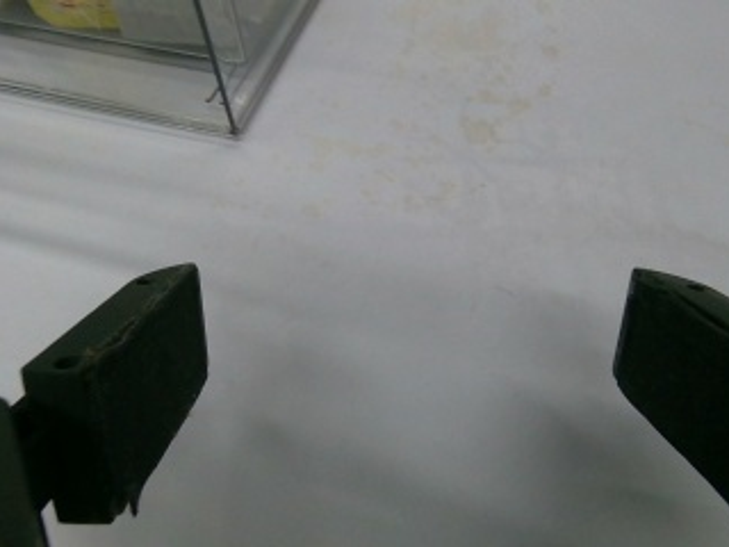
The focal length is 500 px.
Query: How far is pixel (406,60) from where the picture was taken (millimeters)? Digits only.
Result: 175
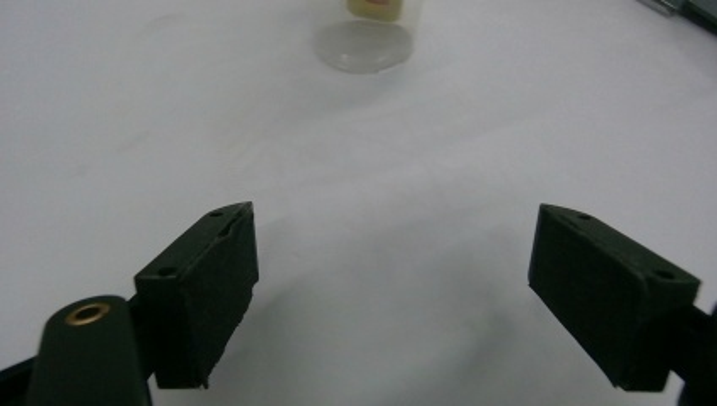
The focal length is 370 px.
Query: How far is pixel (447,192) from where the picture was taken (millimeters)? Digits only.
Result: 137
